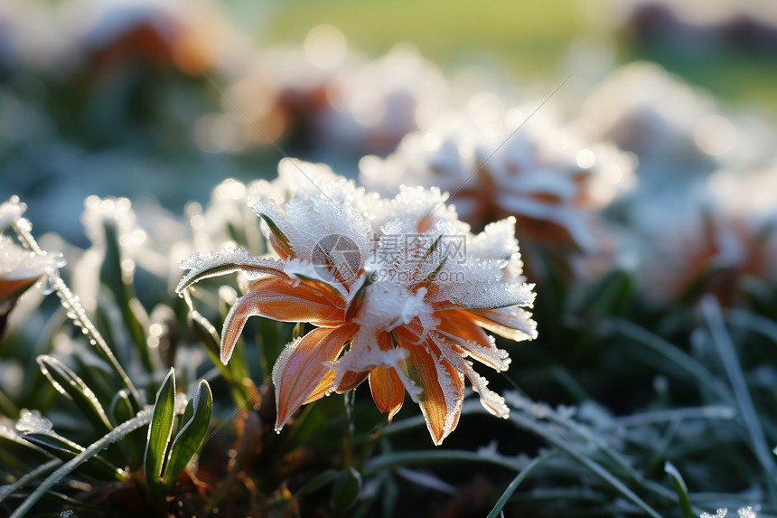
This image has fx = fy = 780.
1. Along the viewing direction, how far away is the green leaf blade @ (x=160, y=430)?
13.2 centimetres
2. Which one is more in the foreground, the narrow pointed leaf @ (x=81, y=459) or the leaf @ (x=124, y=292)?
the narrow pointed leaf
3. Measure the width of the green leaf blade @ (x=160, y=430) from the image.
0.4 centimetres
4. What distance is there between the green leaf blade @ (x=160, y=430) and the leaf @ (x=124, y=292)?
5.2 centimetres
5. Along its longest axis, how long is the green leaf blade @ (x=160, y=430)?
2.1 centimetres
